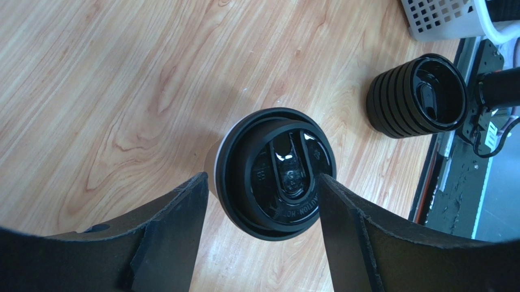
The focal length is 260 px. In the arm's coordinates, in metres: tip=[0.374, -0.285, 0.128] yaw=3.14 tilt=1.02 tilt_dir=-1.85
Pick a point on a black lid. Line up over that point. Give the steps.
Black lid: at (275, 153)
Where the gripper would land: (256, 181)
Gap right in the image: about 0.012 m
Gap up in the image: about 0.017 m
Image right, in the arm's axes = (cos(yaw), sin(yaw)) = (cos(3.14), sin(3.14)) = (-1.000, 0.002)
Image up, in the arm's axes = (-sin(yaw), cos(yaw)) = (-0.002, -1.000)
Move = gap right * image right + gap up * image up = 0.012 * (-1.000, 0.002) + 0.017 * (-0.002, -1.000) = (-0.012, -0.017) m
Goal = tip + move = (0.374, -0.285) + (-0.012, -0.017) = (0.362, -0.302) m
Length of the move = sqrt((-0.012)^2 + (-0.017)^2) = 0.021 m
Lined up to begin with (within 0.02 m)? 0.021 >= 0.02, so no
